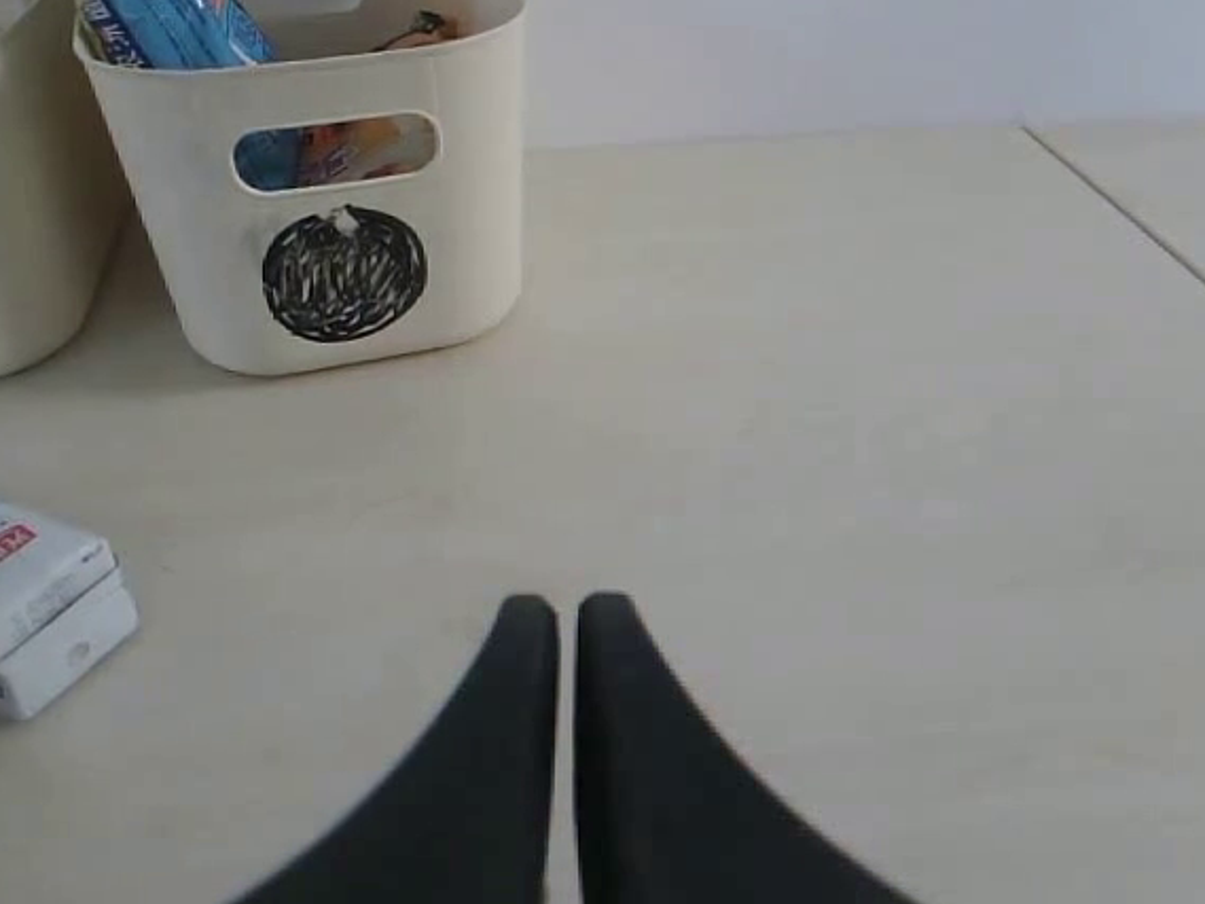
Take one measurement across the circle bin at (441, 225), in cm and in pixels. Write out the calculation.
Physical size ≈ 15.8 cm
Edge pixels: (117, 149), (522, 149)
Size in the image = 522 - 117 = 405 px
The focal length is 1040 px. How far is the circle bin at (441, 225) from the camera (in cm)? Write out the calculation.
Depth = focal length * physical size / size in the image = 1040 * 15.8 / 405 = 40.6 cm
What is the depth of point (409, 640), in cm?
34.7
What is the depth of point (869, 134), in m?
0.675
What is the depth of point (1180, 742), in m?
0.311
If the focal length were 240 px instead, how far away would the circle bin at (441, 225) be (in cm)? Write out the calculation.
Depth = focal length * physical size / size in the image = 240 * 15.8 / 405 = 9.4 cm
